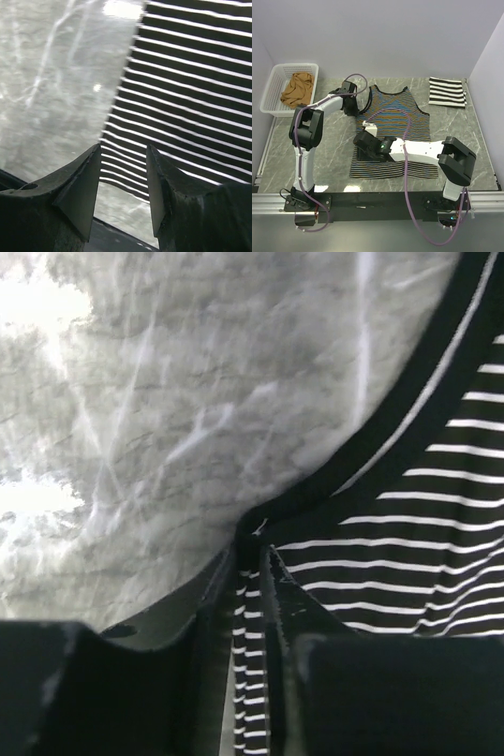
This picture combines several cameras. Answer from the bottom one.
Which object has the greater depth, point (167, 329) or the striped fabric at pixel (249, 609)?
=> The striped fabric at pixel (249, 609)
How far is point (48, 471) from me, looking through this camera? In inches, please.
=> Approximately 5.0 in
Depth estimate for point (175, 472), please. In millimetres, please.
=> Approximately 136 mm
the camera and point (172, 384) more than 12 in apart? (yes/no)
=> No
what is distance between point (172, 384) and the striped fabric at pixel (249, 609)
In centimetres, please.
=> Approximately 8.9 cm
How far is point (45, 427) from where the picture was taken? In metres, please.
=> Approximately 0.122 m
